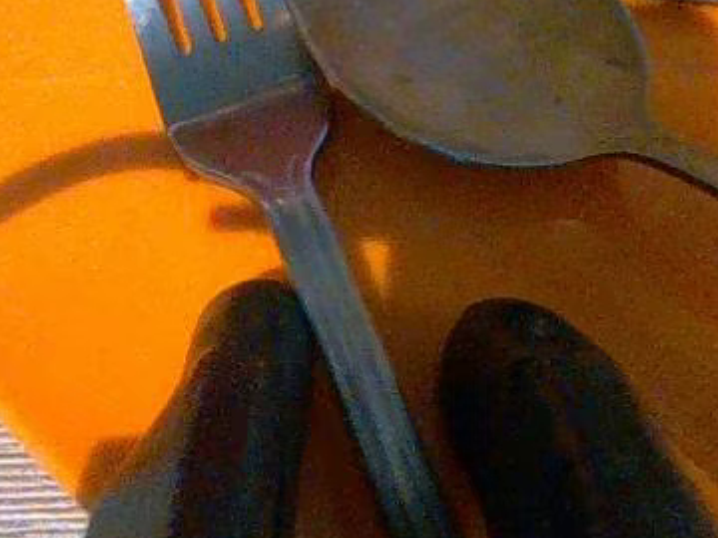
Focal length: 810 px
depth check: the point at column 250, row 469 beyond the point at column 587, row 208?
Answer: no
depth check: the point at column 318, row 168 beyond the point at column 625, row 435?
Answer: yes
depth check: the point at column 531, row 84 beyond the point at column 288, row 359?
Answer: yes
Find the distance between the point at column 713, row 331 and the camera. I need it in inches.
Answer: roughly 4.1 inches
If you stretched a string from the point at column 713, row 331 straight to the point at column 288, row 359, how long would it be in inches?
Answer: roughly 2.1 inches
